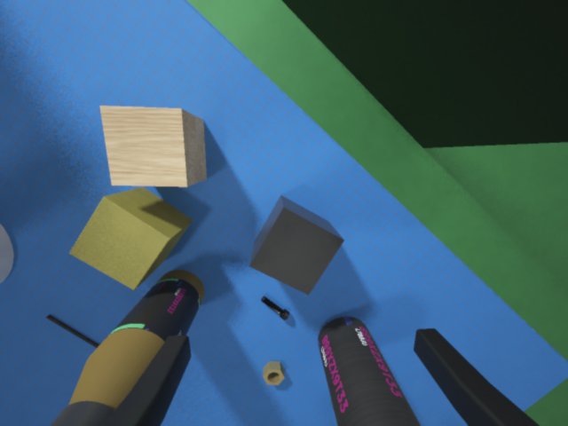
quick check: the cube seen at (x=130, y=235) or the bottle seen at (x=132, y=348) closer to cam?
bottle
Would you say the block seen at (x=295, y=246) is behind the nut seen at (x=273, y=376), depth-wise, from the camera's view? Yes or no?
no
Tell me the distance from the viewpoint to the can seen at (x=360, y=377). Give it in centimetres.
17.0
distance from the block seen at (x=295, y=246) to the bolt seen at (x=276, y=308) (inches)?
3.6
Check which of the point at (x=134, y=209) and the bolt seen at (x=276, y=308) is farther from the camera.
bolt seen at (x=276, y=308)
